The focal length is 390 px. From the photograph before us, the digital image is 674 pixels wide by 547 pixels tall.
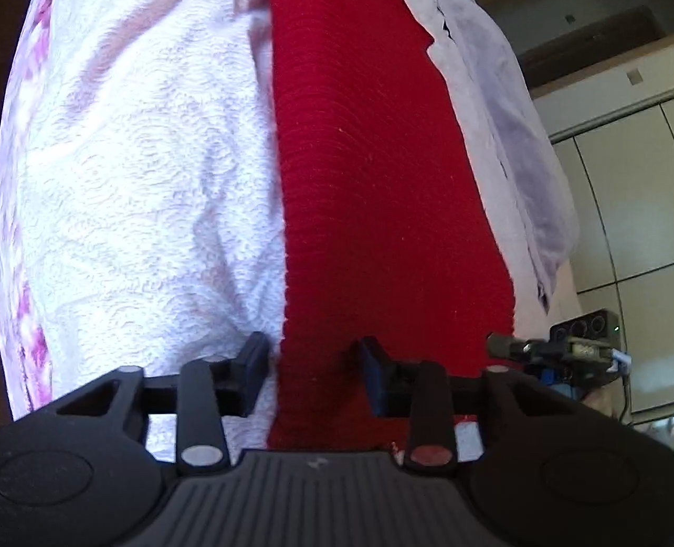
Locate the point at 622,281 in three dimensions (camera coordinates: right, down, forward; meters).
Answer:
(1.610, 0.075, 1.767)

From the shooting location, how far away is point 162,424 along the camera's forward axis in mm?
117

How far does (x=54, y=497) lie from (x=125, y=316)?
0.086 metres

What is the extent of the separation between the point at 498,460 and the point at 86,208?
0.151 m

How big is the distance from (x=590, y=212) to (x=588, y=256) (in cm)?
25.4

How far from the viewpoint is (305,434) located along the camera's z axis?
138mm

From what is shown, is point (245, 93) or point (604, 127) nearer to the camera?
point (245, 93)

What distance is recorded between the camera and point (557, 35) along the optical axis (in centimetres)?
258.9

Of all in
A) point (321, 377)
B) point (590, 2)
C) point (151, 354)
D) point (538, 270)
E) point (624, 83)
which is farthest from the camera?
point (590, 2)

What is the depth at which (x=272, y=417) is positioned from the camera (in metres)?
0.137

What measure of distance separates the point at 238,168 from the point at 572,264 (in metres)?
2.275

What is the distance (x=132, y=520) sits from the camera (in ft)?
0.138

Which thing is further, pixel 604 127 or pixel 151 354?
pixel 604 127

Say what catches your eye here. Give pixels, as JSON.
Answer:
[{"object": "red cloth", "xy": [367, 166]}, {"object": "white blanket", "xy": [150, 166]}]

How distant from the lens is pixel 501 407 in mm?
76

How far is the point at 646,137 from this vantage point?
1605 mm

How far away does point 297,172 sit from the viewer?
155 mm

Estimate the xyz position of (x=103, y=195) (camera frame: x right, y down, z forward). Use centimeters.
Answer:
(-8.8, -2.9, 12.6)
